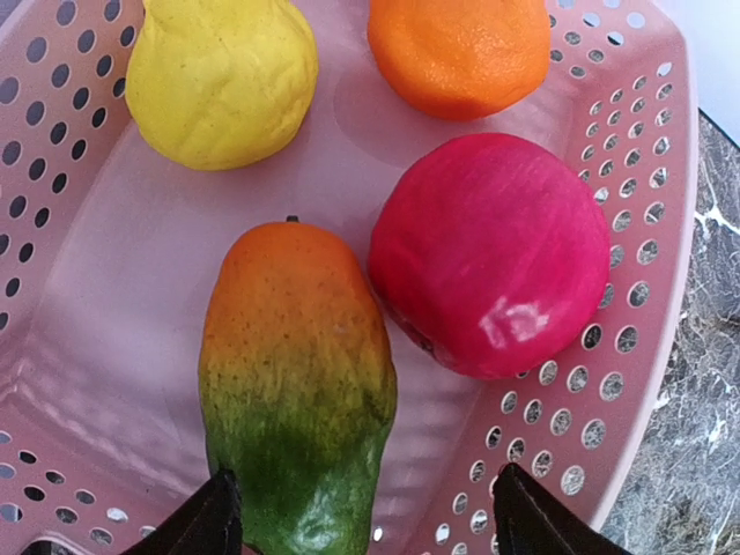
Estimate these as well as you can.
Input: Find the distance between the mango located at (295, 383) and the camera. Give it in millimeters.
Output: It's about 96 mm away.
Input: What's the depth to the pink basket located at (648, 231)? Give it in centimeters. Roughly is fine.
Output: Estimated at 11 cm.
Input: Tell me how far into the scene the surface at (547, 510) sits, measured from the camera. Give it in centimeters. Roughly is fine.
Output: 7 cm.
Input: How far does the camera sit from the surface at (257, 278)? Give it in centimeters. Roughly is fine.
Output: Around 10 cm.
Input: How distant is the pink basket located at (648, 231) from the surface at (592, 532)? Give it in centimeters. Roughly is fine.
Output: 10 cm
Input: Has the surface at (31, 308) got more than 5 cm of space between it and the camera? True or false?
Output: true
